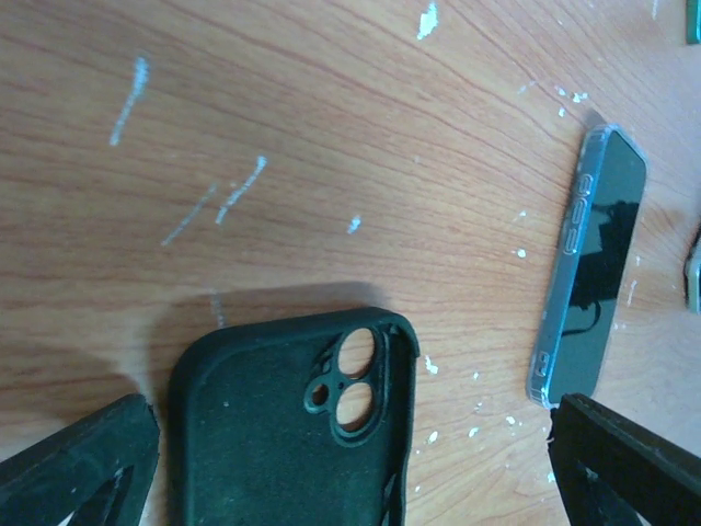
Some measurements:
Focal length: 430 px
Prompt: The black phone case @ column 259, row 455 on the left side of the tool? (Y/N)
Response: Y.

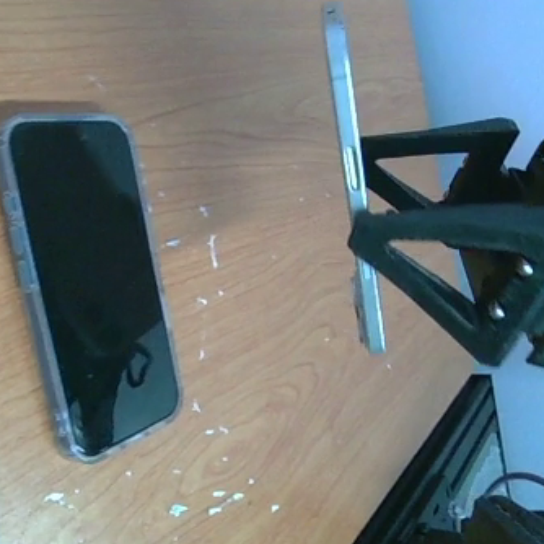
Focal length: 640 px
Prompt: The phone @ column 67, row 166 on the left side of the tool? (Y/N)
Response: Y.

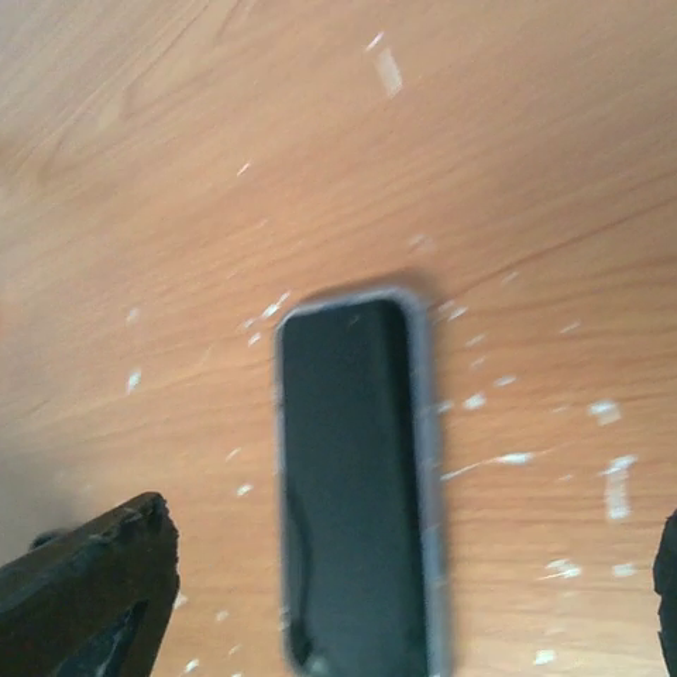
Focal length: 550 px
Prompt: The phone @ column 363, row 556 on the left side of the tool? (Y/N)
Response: Y.

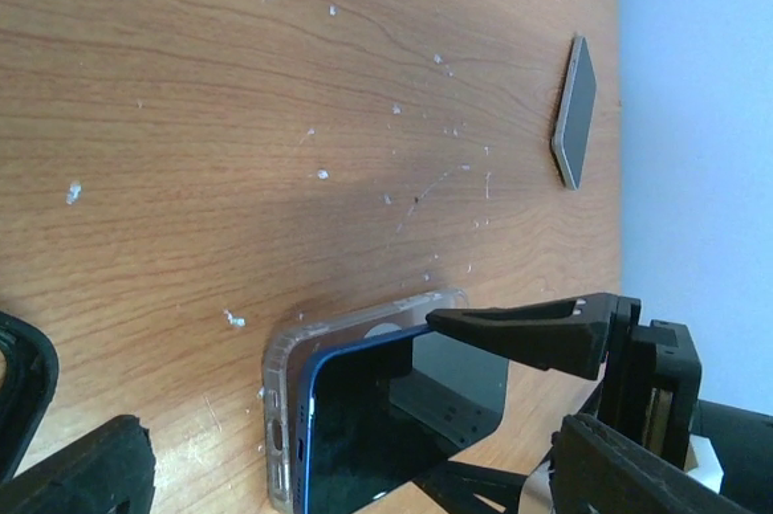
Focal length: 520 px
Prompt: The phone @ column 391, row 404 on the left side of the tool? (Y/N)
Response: N.

